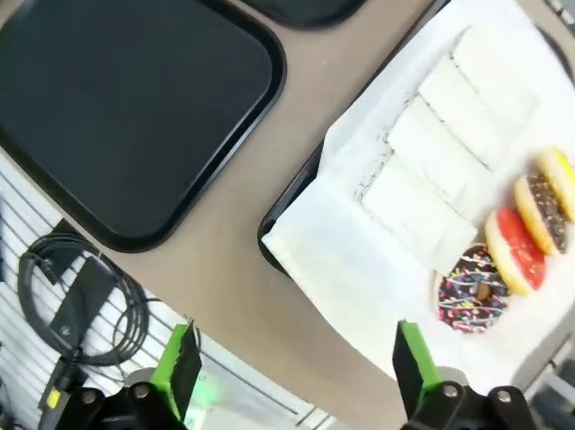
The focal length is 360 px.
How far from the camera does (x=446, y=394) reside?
87mm

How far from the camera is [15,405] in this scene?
1.633 feet

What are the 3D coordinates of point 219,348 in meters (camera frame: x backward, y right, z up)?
(-0.494, -0.099, -0.194)

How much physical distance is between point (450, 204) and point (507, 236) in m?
0.07

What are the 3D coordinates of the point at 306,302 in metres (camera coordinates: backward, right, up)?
(-0.357, 0.019, -0.088)

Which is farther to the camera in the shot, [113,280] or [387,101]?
[113,280]

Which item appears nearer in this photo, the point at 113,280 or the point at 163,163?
the point at 163,163

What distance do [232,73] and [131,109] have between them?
107mm

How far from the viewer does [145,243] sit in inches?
13.12

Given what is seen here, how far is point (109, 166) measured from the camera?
328 millimetres

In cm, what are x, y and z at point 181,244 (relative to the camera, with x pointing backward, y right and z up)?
(-34.2, -10.3, -2.8)

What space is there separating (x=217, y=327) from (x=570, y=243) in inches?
16.79

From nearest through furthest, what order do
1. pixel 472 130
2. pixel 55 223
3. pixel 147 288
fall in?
pixel 472 130
pixel 147 288
pixel 55 223

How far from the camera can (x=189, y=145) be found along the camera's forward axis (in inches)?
12.99

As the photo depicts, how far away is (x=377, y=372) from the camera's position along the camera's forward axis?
372 millimetres

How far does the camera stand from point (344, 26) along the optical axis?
0.33 meters

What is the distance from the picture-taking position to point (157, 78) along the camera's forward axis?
1.057ft

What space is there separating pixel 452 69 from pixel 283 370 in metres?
0.35

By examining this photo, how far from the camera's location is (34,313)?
0.47 meters

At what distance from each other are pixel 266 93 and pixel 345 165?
4.11 inches

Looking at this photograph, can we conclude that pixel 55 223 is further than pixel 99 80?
Yes

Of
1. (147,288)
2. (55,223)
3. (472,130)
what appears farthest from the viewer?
(55,223)

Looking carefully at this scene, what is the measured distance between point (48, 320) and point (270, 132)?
469 millimetres
